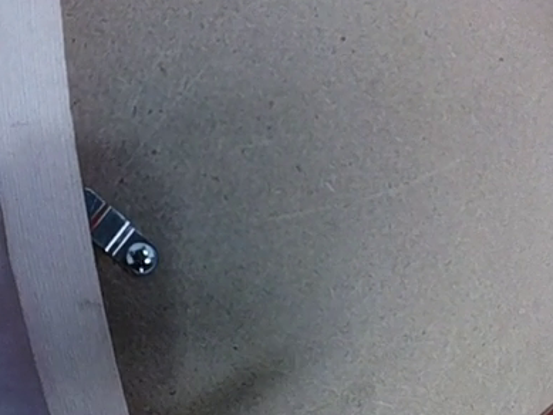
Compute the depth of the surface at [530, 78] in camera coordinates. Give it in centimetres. Estimated at 18.7 centimetres.
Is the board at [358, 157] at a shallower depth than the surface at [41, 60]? no
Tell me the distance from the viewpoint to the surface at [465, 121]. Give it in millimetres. Roughly 166 millimetres from the viewpoint.
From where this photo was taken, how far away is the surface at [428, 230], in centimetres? 15.8 centimetres from the camera.
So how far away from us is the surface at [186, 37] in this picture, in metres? 0.116 metres from the camera.
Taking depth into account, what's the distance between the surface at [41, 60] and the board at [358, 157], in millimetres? My estimate is 90 millimetres.
